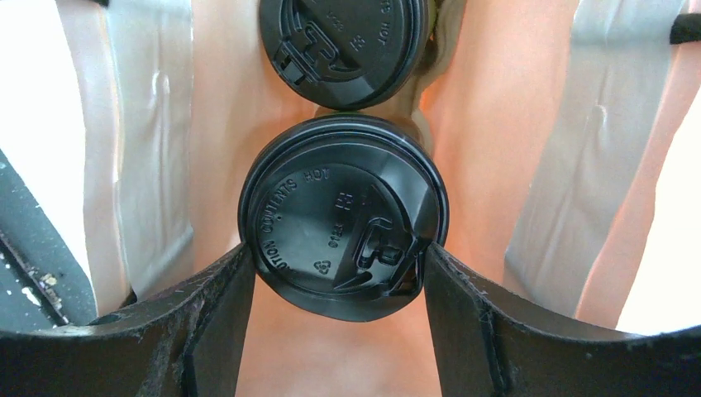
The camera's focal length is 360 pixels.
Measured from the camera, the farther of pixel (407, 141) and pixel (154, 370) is pixel (407, 141).
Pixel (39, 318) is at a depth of 26.5 centimetres.
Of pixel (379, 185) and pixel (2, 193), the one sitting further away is pixel (2, 193).
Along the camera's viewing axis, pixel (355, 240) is 13.9 centimetres out.
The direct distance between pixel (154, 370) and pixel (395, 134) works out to 10.1 centimetres.
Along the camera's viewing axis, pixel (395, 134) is 13.1 centimetres out.
